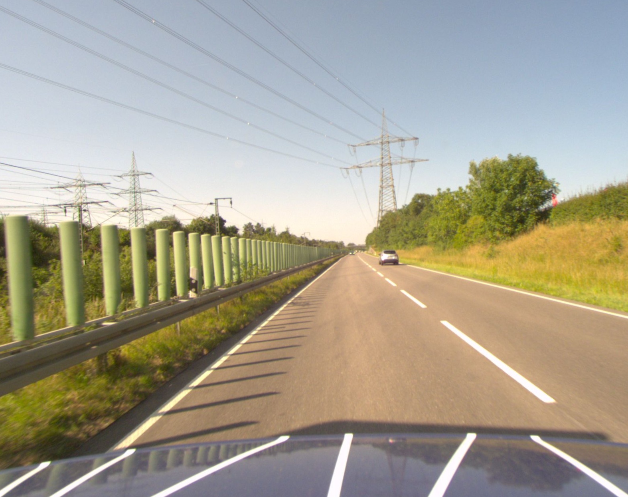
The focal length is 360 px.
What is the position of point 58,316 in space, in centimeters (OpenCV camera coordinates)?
(-282, 76, 436)

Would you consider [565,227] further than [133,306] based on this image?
Yes

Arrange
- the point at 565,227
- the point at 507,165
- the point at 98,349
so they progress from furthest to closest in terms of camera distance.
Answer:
the point at 507,165
the point at 565,227
the point at 98,349

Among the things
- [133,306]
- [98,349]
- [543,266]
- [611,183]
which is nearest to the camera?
[98,349]

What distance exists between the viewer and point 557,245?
18.5 metres

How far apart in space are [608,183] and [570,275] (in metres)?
10.0

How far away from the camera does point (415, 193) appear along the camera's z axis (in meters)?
62.4

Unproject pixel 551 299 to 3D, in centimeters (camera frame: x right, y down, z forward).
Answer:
(699, 149, 998)

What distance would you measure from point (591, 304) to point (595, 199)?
50.3ft

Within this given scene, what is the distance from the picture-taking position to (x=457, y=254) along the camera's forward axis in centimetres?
3370

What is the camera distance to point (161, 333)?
5.65 meters

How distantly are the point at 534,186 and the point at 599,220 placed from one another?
5473mm

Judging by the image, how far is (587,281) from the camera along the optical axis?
11.8m

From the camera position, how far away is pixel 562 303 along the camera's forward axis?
919 cm

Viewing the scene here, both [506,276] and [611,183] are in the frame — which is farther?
[611,183]

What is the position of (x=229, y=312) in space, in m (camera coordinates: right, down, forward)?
(-2.12, 1.65, 9.54)

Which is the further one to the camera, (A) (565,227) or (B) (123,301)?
(A) (565,227)

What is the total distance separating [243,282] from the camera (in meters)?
10.3

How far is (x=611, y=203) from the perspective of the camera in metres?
18.2

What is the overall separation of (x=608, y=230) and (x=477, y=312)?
13011mm

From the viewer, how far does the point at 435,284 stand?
1530cm

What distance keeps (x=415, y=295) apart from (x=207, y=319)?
22.2ft

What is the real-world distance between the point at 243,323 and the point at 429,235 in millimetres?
44792
